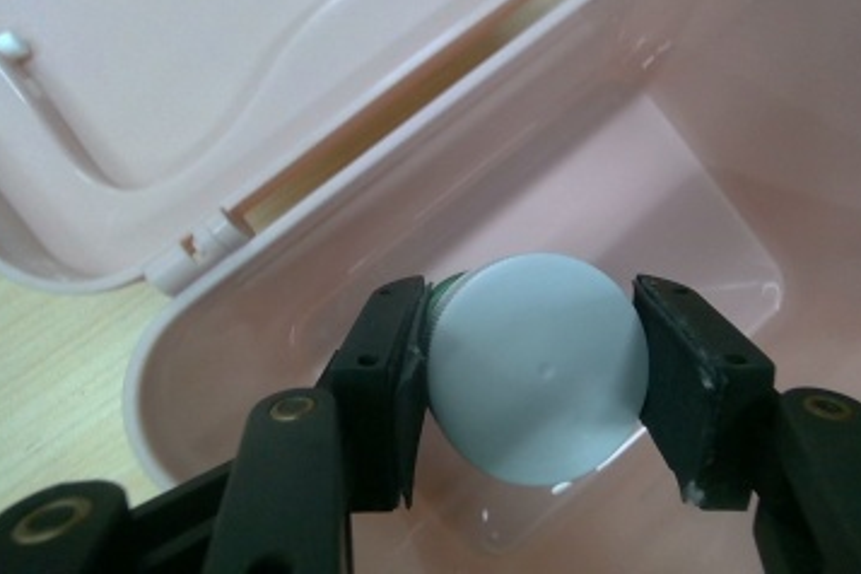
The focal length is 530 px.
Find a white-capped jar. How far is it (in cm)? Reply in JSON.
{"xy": [536, 362], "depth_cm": 7.7}
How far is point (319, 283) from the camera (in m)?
0.23
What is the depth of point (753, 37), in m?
0.18
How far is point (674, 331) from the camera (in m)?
0.08
